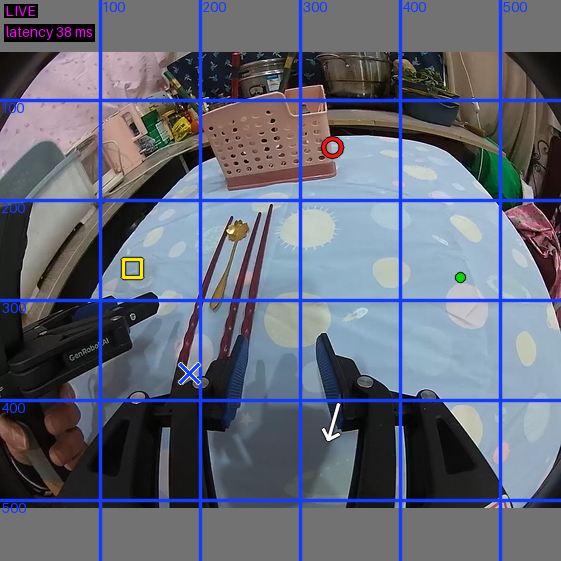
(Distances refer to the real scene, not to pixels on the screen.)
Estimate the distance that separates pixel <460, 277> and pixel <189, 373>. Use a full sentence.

The direct distance between pixel <460, 277> and pixel <189, 373> works out to 0.258 metres.

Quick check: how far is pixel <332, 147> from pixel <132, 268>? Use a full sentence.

The distance from pixel <332, 147> to pixel <132, 268> is 0.441 metres.

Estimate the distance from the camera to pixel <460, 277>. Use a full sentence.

From the viewpoint of this photo, pixel <460, 277> is 0.153 metres away.

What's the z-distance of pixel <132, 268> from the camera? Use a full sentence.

Looking through the camera, pixel <132, 268> is about 0.278 metres away.

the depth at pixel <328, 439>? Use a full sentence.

The distance between the lens and pixel <328, 439> is 0.114 metres.

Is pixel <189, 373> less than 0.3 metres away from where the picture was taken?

yes

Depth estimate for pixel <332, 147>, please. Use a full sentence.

Pixel <332, 147> has a depth from the camera of 0.378 metres.

